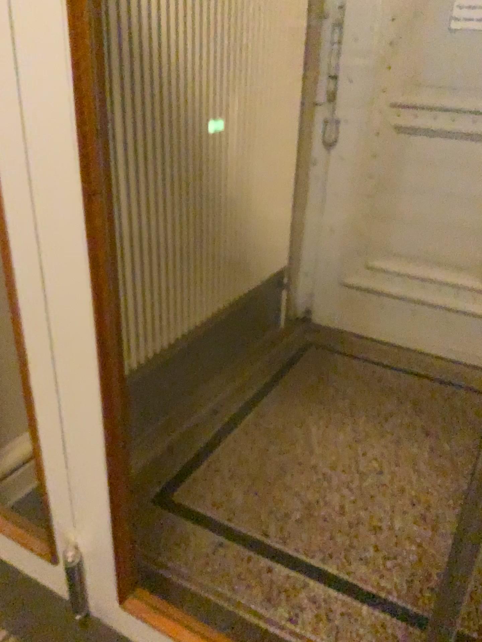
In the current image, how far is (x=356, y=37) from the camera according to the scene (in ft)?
8.65

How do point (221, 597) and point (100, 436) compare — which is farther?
point (221, 597)

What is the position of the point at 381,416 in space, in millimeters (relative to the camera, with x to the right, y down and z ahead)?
(636, 460, 2445)

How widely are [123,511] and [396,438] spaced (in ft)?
5.11

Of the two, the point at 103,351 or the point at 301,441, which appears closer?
the point at 103,351

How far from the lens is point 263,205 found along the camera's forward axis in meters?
2.60

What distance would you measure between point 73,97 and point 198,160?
1.33 metres

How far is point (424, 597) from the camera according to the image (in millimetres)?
1621

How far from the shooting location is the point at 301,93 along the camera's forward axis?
104 inches

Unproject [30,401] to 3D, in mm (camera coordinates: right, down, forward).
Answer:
(-394, 164, 1022)

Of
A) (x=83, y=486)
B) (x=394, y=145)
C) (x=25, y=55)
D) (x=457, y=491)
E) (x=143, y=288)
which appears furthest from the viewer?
(x=394, y=145)

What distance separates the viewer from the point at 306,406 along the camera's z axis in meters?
2.50

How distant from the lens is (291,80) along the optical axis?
2525 millimetres

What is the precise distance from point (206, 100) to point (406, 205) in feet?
4.37

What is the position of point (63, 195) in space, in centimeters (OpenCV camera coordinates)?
(-25, -17, 76)

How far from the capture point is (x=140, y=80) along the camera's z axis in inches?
63.3

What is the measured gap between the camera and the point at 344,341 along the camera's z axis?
3049 mm

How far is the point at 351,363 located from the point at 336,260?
606 mm

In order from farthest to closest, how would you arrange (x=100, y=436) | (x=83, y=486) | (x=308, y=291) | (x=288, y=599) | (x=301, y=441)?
1. (x=308, y=291)
2. (x=301, y=441)
3. (x=288, y=599)
4. (x=83, y=486)
5. (x=100, y=436)

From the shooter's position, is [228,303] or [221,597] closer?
[221,597]

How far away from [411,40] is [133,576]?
2525 millimetres

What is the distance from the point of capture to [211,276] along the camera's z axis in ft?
7.56

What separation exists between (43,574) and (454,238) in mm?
2367
